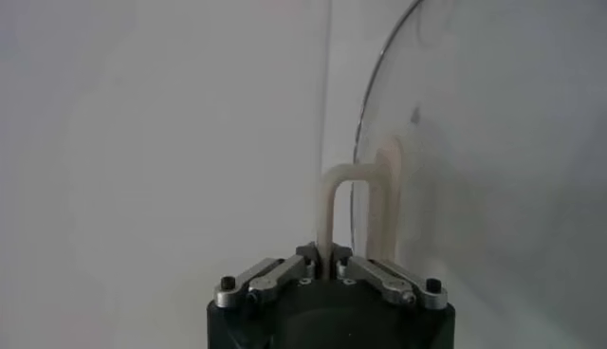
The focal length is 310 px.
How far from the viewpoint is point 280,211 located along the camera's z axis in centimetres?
51.4

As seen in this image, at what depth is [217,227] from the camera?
19.82 inches

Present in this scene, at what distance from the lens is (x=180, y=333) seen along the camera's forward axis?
0.540 metres

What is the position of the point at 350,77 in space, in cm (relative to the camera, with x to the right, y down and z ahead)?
(5.0, -11.0, 34.8)

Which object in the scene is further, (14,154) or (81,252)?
(81,252)

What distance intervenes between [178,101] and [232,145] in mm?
98

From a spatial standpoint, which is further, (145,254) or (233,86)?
(145,254)

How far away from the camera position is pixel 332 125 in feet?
1.389

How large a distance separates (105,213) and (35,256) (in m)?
0.128

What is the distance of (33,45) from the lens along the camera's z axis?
393 mm

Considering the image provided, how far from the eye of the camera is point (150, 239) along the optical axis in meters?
0.490

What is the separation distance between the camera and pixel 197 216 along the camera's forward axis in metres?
0.494

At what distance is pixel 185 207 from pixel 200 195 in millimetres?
30

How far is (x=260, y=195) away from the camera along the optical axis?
50.2 cm

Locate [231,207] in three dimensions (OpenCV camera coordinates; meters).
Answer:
(-0.117, 0.050, 0.499)

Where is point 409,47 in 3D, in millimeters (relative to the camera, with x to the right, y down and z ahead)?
(75, -92, 224)

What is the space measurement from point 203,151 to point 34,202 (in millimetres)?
254

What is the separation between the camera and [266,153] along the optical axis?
0.485 m

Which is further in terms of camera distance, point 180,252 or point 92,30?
point 180,252

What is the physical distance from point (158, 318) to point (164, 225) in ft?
0.561

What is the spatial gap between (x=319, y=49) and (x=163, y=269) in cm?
42.4
